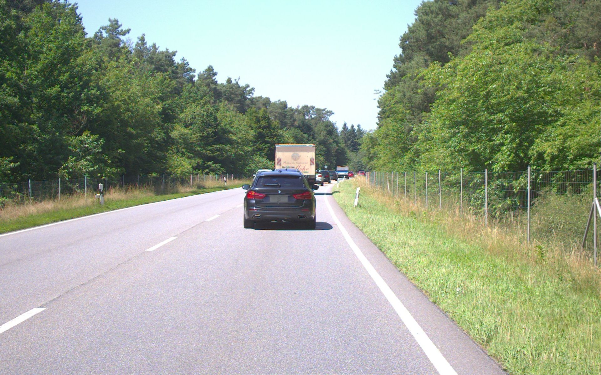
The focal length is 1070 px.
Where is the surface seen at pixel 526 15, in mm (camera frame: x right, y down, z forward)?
(11102, -8170, 52304)

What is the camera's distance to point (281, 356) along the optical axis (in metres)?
8.81

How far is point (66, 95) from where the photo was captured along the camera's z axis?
60.8m

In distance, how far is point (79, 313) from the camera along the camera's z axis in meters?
11.3

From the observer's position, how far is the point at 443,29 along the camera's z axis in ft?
260

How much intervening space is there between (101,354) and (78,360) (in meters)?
0.37

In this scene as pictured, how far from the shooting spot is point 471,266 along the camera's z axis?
52.3 ft

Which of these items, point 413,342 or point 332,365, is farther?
point 413,342

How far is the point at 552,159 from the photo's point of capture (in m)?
37.3

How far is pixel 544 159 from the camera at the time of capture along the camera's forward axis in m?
36.5

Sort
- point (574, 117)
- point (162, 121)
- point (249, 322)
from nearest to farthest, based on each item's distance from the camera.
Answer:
point (249, 322), point (574, 117), point (162, 121)

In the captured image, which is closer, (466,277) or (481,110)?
(466,277)

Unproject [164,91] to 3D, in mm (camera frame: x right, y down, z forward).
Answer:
(-8786, -6006, 70274)

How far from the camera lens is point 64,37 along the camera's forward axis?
202ft

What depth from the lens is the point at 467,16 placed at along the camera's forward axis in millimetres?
79974

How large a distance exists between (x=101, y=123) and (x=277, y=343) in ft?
178

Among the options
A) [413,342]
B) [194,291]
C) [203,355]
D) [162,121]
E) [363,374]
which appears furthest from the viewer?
[162,121]

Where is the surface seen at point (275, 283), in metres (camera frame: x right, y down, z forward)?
(-0.30, 1.33, 14.27)

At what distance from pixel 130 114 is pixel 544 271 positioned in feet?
175

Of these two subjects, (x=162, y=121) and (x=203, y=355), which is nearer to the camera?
(x=203, y=355)

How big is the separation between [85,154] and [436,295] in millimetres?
45851

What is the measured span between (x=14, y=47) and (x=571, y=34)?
27381 mm

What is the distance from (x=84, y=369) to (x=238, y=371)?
1.18 m
